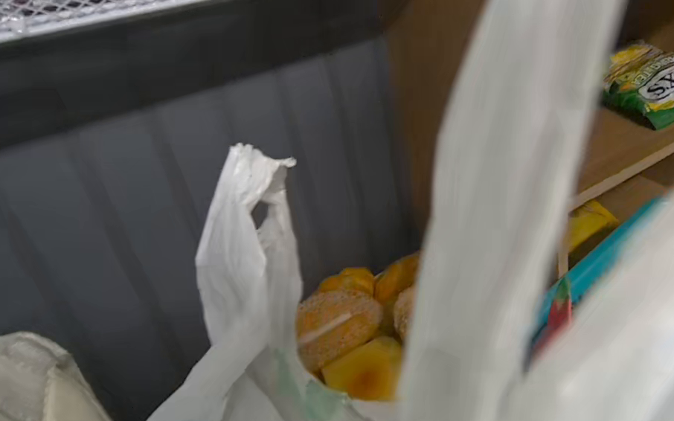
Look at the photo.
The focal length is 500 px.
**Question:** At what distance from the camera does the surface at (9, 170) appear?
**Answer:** 42.9 cm from the camera.

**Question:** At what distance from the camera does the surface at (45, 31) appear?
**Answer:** 28.7 cm from the camera.

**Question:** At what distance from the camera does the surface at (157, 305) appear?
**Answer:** 51.7 cm from the camera.

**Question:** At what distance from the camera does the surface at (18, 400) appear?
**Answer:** 28.2 cm from the camera.

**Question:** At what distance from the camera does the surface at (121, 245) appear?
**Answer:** 48.4 cm from the camera.

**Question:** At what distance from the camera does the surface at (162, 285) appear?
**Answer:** 51.2 cm from the camera.

